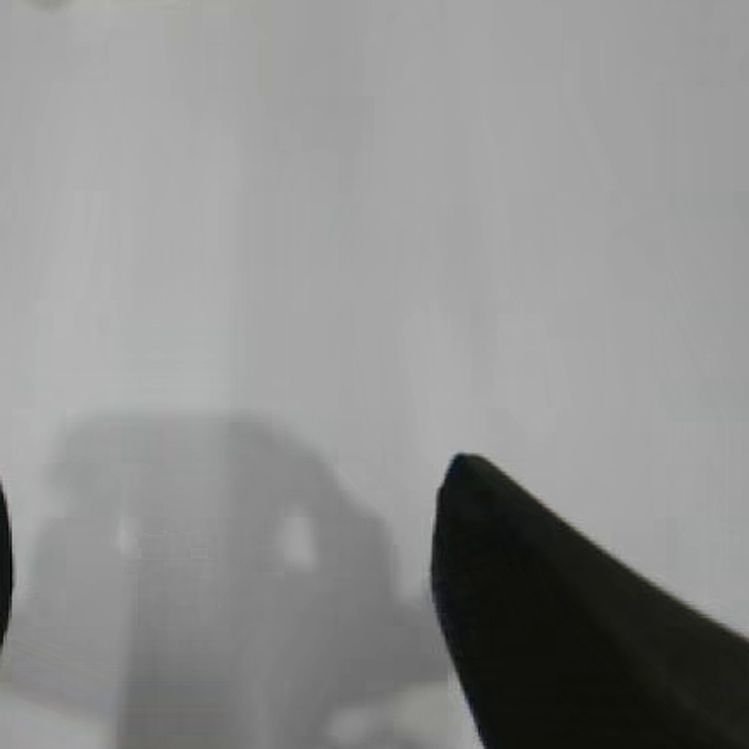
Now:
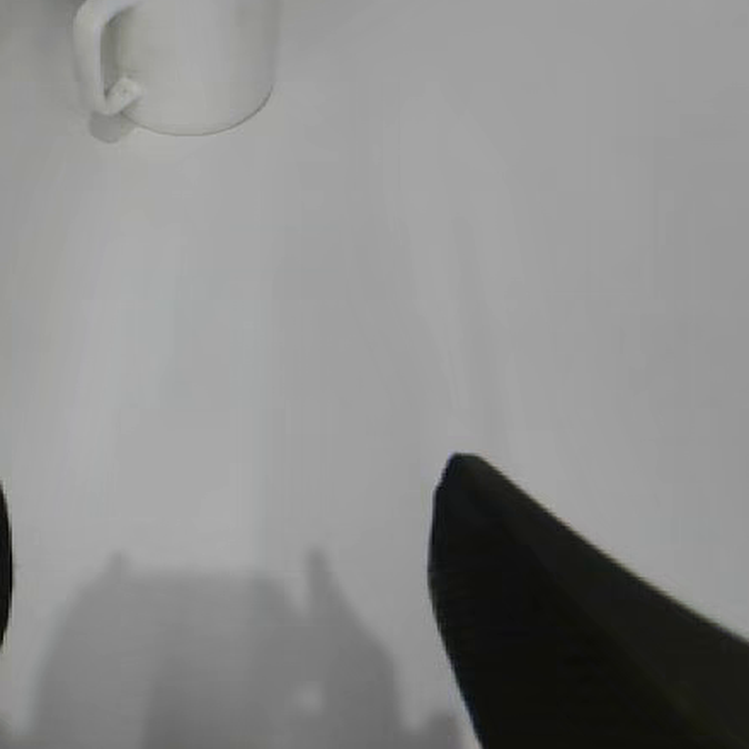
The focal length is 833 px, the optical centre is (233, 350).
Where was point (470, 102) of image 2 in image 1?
out of view
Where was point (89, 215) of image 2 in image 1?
[37, 102]
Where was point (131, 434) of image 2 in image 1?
[102, 362]
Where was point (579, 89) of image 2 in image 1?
out of view
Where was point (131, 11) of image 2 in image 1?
out of view
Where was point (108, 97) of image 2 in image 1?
out of view
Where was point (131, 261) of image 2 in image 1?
[90, 157]
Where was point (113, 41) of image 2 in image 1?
out of view
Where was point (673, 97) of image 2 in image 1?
out of view
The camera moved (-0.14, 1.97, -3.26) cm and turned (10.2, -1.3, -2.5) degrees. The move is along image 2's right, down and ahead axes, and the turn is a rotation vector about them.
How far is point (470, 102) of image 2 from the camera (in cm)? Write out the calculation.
In image 1: out of view, so can't triangulate
Estimated depth ≈ 40.1 cm
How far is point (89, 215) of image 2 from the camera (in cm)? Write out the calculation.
In image 1: (37, 102)
Lens distortion: small
Corrected for the turn = (37, 102) rotated by (-10.2, 1.3, 2.5) degrees = (71, 250)
Parallax in y = 250 − 215 = 35 px
Pixels from centre = 250 − 350 = -100 px
Depth = (focal length × move down − pixels from centre × move ahead) ÷ parallax = (833 × 1.97 − (-100) × (-3.26)) ÷ 35 = (1641.01 − 326) ÷ 35 = 1315.01 ÷ 35 = 37.6 cm
